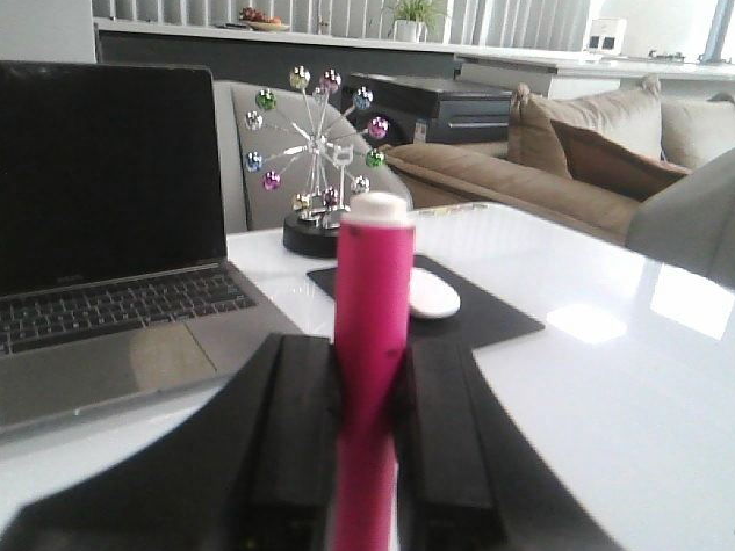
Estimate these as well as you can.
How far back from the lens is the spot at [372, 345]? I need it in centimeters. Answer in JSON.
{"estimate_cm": 10.8}
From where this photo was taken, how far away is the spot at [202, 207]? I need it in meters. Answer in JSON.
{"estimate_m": 0.603}
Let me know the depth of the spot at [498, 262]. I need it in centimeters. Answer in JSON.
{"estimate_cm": 72.4}
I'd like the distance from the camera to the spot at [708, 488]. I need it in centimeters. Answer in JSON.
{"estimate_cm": 37.7}
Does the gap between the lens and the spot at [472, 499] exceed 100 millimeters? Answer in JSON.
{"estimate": false}
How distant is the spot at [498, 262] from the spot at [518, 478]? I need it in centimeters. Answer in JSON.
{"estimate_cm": 66.4}
